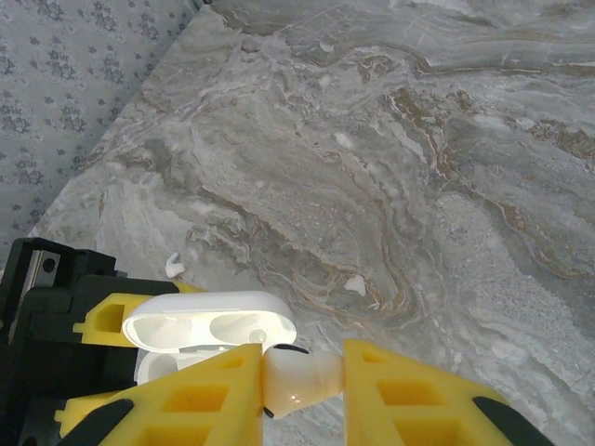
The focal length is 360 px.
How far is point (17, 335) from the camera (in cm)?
12.5
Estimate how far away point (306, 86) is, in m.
0.496
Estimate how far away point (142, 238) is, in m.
0.475
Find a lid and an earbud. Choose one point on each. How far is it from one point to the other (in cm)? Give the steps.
Lid: at (184, 322), depth ≈ 11.9 cm
Earbud: at (300, 378), depth ≈ 8.5 cm
Gap in the image plane ≈ 3.8 cm
Depth gap = 11.9 - 8.5 = 3.4 cm
Total distance = √(gap in the image plane² + depth gap²) = √(3.8² + 3.4²) = 5.1 cm
